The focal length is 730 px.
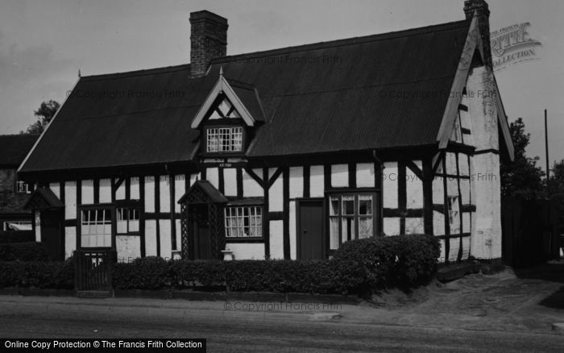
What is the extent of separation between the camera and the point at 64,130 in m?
30.3

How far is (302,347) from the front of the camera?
1200cm

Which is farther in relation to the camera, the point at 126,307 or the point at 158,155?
the point at 158,155

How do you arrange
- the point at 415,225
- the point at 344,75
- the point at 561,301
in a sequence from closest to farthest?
1. the point at 561,301
2. the point at 415,225
3. the point at 344,75

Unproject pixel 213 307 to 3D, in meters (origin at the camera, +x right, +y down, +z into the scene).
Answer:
(-1.63, 3.10, 17.30)

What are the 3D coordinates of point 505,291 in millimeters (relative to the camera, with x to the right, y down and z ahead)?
(6102, 3133, 19906)

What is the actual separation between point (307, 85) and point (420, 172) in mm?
6364

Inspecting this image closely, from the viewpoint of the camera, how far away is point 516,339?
1277 centimetres

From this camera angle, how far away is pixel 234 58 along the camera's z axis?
2906 cm

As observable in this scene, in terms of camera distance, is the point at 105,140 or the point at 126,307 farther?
the point at 105,140

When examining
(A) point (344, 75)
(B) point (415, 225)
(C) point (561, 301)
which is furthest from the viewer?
(A) point (344, 75)

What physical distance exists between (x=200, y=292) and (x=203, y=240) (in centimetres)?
644

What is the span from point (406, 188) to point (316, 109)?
15.7 feet

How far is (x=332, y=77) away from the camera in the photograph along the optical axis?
84.1 ft

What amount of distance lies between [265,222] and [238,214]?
3.57ft

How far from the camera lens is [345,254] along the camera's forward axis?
1716 cm

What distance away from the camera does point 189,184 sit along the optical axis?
25297 millimetres

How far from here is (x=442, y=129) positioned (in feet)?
69.4

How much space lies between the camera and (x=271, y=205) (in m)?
23.8

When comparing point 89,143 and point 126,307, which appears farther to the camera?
point 89,143

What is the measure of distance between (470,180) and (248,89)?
8.41m

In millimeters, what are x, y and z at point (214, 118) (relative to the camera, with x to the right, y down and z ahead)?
(-2291, -1962, 24844)

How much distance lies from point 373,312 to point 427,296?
307 centimetres
